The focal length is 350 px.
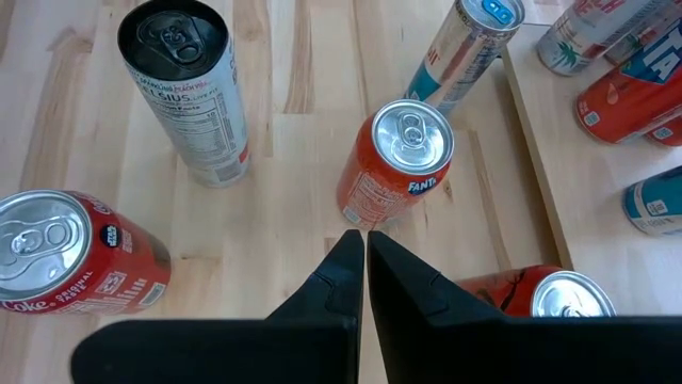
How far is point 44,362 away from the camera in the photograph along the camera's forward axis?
0.247 meters

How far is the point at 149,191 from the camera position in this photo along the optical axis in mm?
302

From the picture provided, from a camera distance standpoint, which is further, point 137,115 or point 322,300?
point 137,115

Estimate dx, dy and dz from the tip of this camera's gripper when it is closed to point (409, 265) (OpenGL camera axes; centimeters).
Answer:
(0.6, 0.1, 3.0)

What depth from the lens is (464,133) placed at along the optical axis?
14.70 inches

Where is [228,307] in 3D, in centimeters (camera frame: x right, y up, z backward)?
(-8.9, -9.7, -27.9)

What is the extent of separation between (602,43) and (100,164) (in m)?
0.473

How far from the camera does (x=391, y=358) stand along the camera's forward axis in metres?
0.078

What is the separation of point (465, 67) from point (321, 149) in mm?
148

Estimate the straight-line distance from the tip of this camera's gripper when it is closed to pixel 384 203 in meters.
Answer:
0.138

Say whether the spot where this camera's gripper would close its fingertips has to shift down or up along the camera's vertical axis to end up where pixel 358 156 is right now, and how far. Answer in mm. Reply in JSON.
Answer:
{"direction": "up", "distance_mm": 39}

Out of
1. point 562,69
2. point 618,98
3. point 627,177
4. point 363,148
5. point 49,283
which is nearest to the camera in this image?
point 49,283

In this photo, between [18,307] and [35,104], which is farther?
[35,104]

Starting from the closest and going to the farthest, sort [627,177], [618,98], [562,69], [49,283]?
[49,283] < [618,98] < [627,177] < [562,69]

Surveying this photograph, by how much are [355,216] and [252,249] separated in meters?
0.093

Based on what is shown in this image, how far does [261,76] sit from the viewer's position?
1.185 feet

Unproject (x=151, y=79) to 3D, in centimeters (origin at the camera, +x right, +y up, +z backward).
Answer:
(-9.4, 5.4, -17.2)

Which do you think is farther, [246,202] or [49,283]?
[246,202]

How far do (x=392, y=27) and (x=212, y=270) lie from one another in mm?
335

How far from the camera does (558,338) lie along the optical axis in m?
0.035

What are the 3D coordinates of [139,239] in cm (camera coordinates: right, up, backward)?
(-12.5, -3.2, -21.5)

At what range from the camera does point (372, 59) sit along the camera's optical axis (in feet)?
1.283

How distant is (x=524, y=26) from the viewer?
38.3 centimetres

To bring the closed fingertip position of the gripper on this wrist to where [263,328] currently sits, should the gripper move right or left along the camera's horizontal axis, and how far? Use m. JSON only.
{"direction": "left", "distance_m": 0.018}

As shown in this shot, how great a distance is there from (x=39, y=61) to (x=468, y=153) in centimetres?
43.6

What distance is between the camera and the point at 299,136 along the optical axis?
34.3 cm

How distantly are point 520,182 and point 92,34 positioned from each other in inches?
18.44
